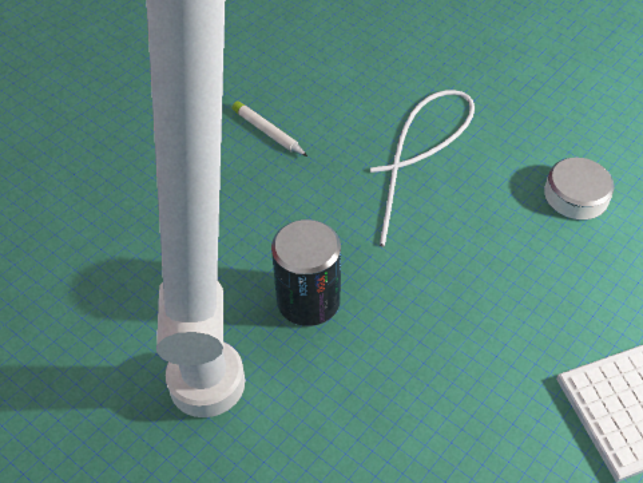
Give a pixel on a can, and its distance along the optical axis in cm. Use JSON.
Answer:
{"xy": [579, 187], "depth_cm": 103.0}

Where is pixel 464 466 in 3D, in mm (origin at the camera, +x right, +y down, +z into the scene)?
(149, 234, 839)

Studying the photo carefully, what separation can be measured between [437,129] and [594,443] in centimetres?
49.4

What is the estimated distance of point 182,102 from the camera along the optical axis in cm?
55.7

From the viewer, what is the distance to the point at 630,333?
3.067ft

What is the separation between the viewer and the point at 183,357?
79.2 centimetres

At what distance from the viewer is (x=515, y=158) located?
3.645 ft

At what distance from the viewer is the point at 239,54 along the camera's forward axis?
124.7 cm

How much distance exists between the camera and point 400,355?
92.3 cm

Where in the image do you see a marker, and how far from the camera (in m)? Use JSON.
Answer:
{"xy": [268, 127], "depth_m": 1.130}

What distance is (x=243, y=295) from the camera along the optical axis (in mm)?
978

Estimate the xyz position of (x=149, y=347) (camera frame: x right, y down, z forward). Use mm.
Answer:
(-192, 118, 936)

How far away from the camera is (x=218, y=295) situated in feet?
2.634
